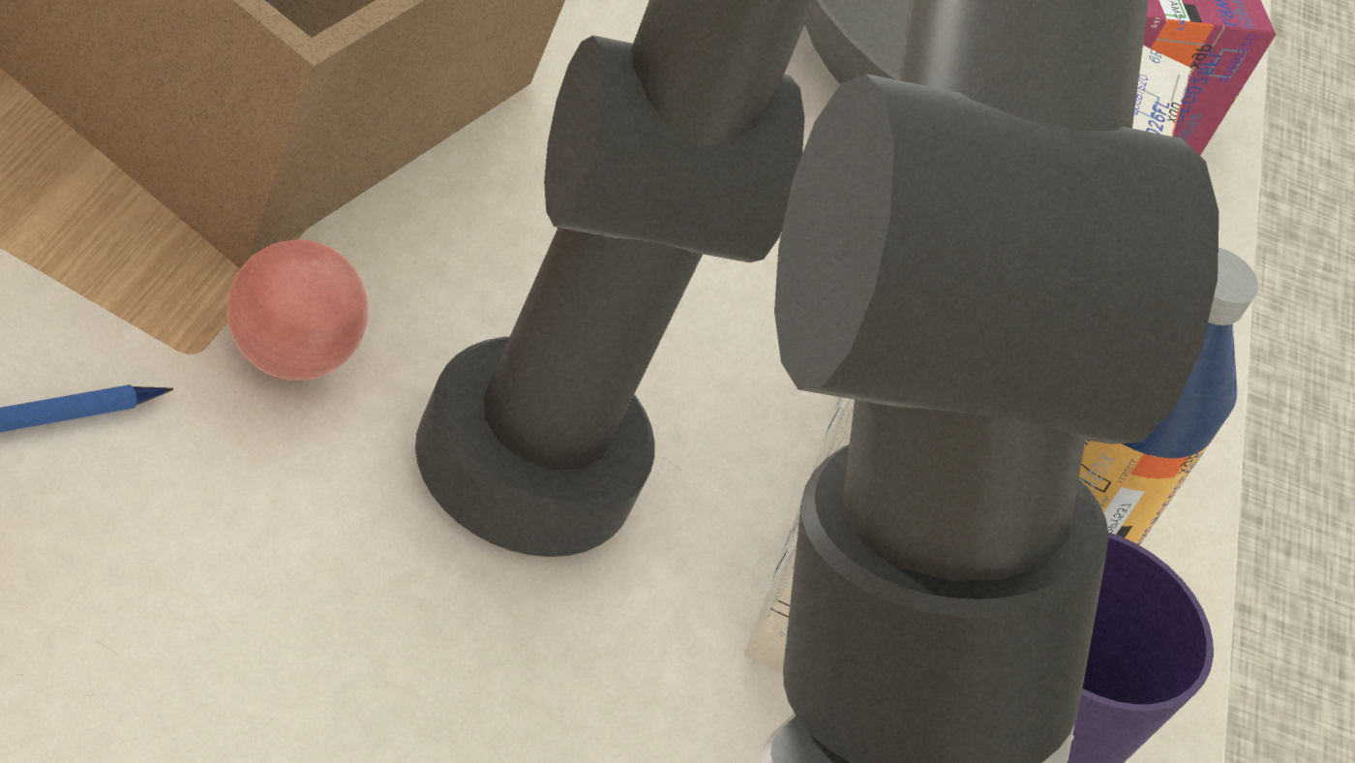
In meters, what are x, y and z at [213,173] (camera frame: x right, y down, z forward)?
(-0.191, -0.085, 1.356)

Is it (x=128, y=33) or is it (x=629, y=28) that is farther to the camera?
(x=629, y=28)

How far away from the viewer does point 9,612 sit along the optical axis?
122.1 cm

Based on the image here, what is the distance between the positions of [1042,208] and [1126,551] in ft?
1.926

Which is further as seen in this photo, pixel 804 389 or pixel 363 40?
pixel 363 40

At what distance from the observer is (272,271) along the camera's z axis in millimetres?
1307

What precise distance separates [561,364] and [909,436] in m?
0.536

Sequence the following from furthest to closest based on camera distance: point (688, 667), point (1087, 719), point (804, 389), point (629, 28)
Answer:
point (629, 28), point (688, 667), point (1087, 719), point (804, 389)

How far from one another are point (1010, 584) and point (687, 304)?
698 millimetres

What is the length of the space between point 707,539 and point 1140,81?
261 mm

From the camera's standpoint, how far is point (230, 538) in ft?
4.195

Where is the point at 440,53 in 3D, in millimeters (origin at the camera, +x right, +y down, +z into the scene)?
(-100, -138, 1394)

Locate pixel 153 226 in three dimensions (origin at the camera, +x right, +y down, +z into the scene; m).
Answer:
(-0.218, -0.065, 1.374)

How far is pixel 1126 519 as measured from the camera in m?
1.349

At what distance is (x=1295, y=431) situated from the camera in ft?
8.270

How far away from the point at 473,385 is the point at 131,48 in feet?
0.653

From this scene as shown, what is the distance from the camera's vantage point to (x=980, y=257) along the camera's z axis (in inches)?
27.69

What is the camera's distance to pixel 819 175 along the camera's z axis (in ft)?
2.444

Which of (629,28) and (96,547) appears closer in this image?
(96,547)

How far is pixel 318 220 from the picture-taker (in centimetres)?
140.7

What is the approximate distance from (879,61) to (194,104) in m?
0.394

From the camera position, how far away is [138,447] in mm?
1293

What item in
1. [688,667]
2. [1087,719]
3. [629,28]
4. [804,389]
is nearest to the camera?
[804,389]
